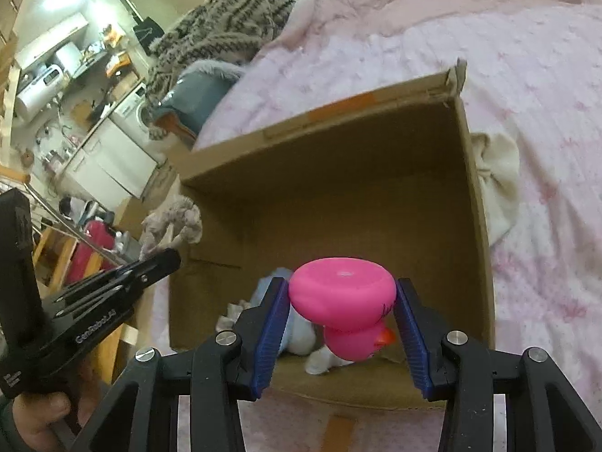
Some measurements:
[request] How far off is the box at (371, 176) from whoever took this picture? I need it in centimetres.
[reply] 27.0 cm
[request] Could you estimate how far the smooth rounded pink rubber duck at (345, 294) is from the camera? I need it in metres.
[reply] 0.101 m
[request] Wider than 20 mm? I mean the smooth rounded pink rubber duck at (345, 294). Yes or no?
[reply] Yes
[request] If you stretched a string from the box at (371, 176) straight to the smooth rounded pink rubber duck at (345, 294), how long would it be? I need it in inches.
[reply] 7.2 in
